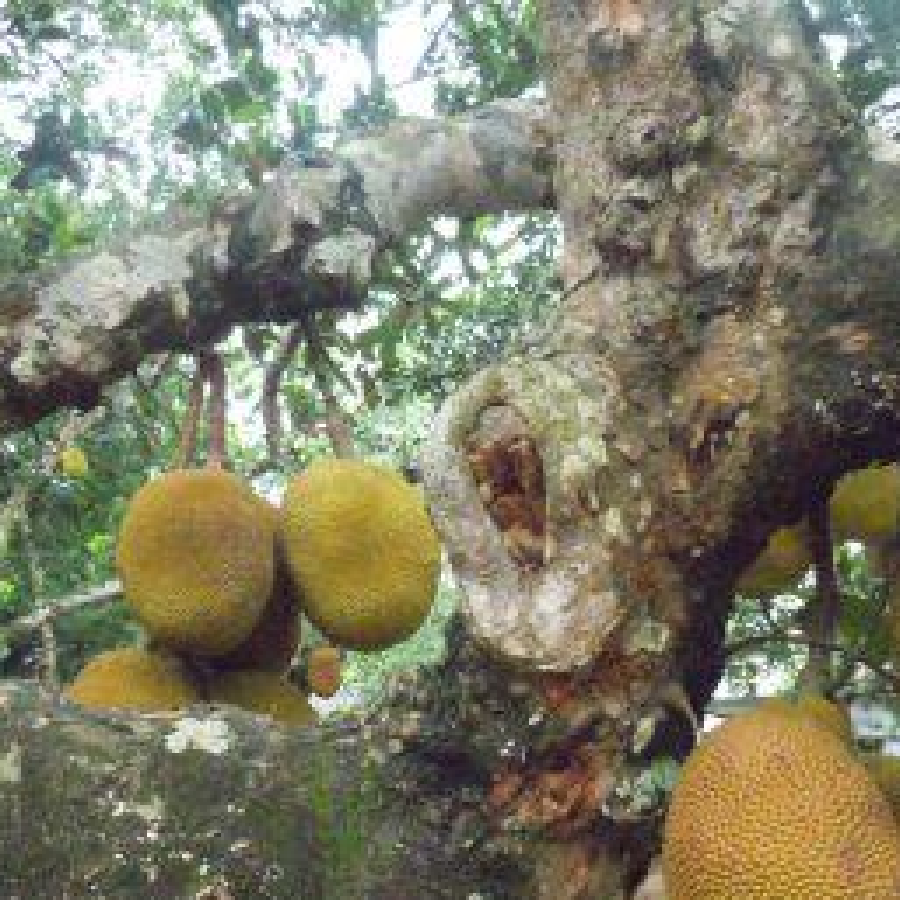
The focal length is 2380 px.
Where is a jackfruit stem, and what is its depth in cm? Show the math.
Location: (821, 607)
Edges: (821, 695), (824, 499)
Size in the image = sqrt((824 - 821)^2 + (695 - 499)^2) = 196 px
Physical size: about 21.5 cm
Depth = focal length * physical size / size in the image = 2380 * 21.5 / 196 = 261.1 cm
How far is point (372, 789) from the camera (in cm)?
246.1
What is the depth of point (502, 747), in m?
2.391
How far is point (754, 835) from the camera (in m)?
2.365
